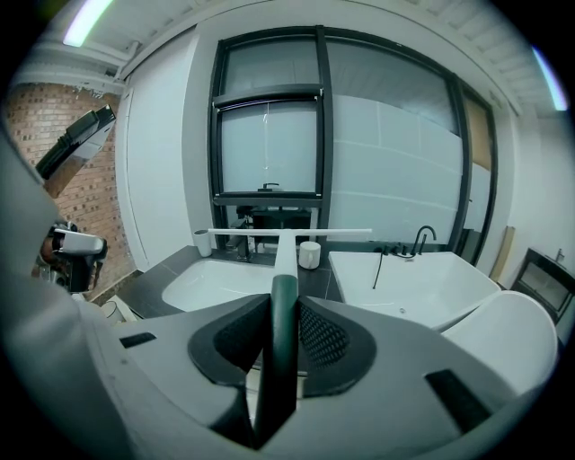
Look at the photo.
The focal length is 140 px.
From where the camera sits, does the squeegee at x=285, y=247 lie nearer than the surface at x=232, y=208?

yes

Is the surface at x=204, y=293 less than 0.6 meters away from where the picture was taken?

yes

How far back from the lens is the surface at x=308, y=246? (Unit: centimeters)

52.5 centimeters

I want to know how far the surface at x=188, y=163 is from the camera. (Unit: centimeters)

75.4 centimeters

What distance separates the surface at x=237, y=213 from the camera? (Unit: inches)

44.9 inches

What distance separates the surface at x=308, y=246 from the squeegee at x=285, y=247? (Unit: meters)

0.395 meters

